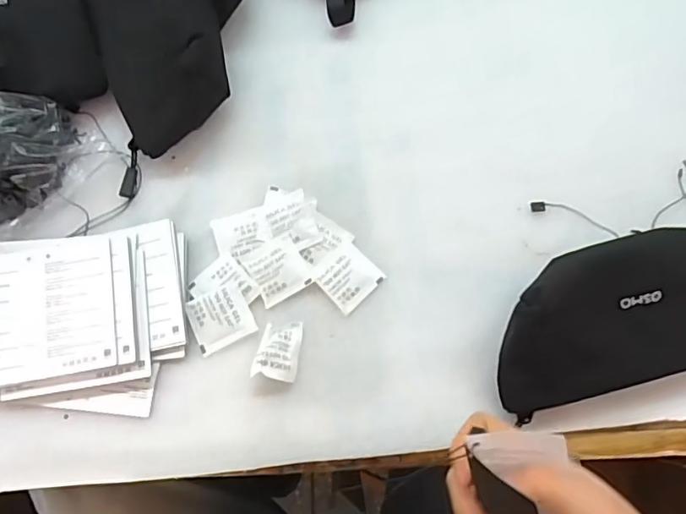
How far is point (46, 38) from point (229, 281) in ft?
0.82

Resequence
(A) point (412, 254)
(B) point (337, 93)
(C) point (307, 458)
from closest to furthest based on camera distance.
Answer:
(C) point (307, 458), (A) point (412, 254), (B) point (337, 93)

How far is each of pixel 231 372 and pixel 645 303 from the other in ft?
0.92

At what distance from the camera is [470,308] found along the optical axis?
0.37 metres

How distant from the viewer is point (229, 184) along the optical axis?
16.11 inches

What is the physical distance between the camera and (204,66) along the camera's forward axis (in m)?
0.39

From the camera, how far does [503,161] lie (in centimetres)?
41.9

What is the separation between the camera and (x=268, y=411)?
0.36 m

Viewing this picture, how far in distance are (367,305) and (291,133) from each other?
0.15 metres

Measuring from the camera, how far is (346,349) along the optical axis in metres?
0.37

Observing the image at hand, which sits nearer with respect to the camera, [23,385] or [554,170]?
[23,385]

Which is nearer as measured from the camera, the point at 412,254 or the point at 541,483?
the point at 541,483

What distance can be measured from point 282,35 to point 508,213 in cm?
23.2

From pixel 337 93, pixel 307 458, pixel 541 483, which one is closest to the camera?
pixel 541 483

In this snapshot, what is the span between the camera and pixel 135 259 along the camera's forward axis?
38.0cm

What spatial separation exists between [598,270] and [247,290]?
0.24m

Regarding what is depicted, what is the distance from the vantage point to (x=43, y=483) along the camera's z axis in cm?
34.7

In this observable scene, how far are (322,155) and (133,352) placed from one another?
199mm

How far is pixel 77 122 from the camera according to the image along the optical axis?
1.389ft

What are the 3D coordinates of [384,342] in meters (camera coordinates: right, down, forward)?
(0.029, 0.060, 0.371)

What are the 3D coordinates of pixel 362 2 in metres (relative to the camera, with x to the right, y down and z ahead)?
(0.016, -0.220, 0.462)

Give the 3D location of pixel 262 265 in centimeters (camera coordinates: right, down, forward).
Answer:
(-5.8, 0.6, 38.4)
